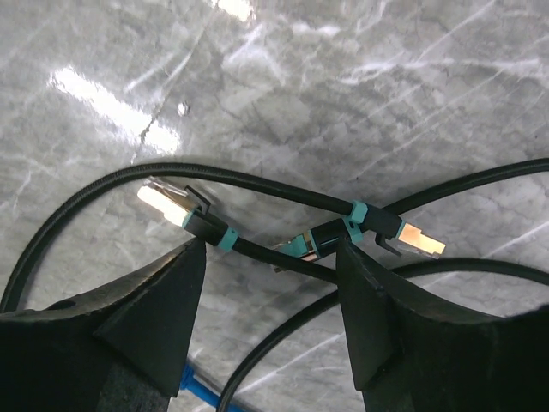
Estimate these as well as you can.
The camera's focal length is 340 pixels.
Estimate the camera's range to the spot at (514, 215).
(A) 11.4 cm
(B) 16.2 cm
B
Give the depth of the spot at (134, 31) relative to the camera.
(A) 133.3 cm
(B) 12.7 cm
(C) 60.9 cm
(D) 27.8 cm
B
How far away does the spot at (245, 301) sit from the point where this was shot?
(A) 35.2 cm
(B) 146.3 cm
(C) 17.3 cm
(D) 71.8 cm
C
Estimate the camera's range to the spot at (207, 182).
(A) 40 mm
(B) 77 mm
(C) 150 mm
C
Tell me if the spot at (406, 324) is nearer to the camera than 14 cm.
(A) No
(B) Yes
B
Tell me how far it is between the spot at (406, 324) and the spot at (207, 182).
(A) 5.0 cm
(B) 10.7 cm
B
